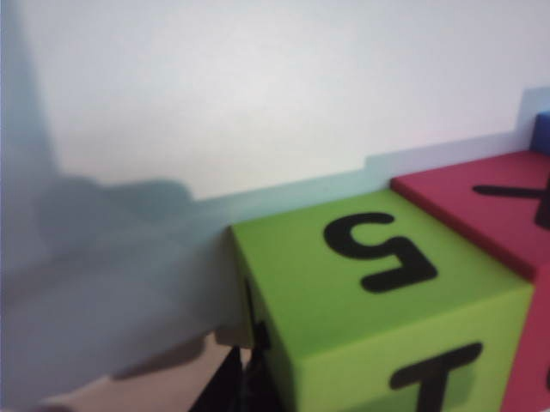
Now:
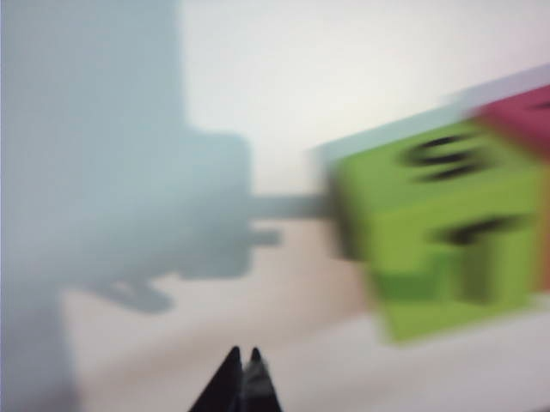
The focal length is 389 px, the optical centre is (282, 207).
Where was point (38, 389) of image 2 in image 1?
out of view
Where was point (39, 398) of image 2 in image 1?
out of view
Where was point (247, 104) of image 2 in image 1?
[253, 163]
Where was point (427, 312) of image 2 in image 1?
out of view
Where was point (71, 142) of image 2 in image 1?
out of view
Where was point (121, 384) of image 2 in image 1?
out of view
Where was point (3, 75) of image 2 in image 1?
out of view
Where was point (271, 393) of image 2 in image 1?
on the gripper
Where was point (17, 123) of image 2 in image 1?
out of view
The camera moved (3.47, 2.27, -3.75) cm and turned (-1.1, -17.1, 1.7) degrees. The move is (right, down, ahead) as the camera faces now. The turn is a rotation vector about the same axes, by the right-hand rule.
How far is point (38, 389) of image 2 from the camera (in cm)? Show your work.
Match in image 1: out of view, so can't triangulate
Depth by eye ≈ 19.9 cm
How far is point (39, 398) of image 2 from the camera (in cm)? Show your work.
Match in image 1: out of view, so can't triangulate
Depth by eye ≈ 20.2 cm
